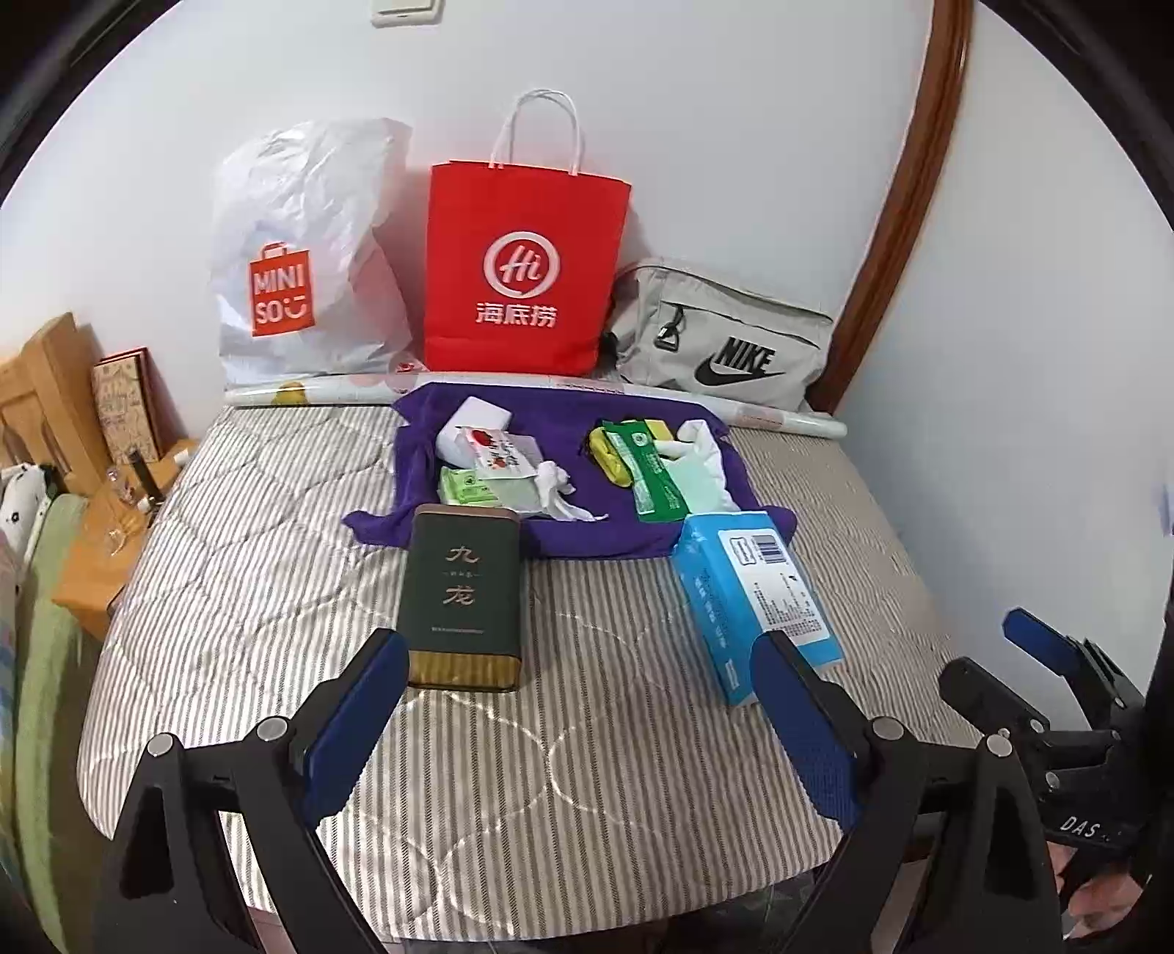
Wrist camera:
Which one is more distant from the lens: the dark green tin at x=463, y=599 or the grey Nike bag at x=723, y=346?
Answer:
the grey Nike bag
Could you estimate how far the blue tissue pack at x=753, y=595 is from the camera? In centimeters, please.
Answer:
about 31.9 cm
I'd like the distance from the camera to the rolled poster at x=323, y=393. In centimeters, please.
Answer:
about 45.3 cm
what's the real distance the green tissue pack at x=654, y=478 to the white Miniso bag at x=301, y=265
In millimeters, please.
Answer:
about 434 mm
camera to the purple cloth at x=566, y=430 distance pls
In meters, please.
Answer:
about 0.508 m
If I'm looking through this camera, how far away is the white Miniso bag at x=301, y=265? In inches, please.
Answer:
about 13.9 in
